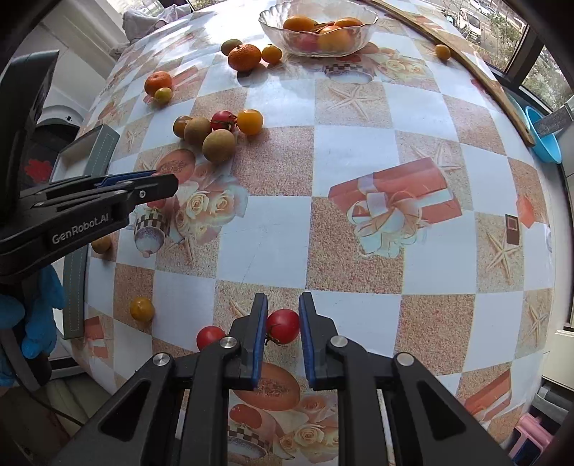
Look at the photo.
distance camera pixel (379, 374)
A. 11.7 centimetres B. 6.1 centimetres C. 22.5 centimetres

B.

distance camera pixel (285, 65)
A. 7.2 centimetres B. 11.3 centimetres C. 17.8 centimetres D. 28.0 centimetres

C.

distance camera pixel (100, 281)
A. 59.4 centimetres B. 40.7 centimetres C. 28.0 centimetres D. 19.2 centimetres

D.

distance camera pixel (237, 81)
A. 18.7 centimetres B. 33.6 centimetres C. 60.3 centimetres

A.

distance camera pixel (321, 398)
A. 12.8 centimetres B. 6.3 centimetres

A.

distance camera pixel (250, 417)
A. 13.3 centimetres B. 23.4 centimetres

A.

